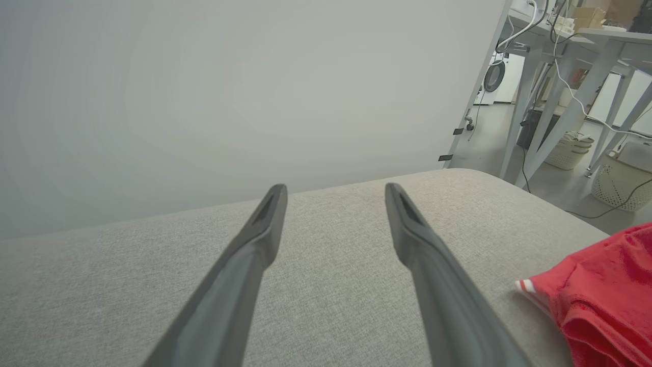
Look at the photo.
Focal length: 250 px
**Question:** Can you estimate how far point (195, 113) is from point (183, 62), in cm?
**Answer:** The distance is about 8.8 cm.

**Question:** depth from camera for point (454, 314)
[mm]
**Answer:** I'd say 58 mm.

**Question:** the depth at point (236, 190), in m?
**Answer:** Its depth is about 0.573 m.

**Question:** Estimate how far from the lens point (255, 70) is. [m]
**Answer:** Looks like 0.468 m.

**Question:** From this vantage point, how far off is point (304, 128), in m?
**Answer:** The camera is 0.568 m from point (304, 128).

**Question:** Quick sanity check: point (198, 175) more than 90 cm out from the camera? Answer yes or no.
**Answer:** No

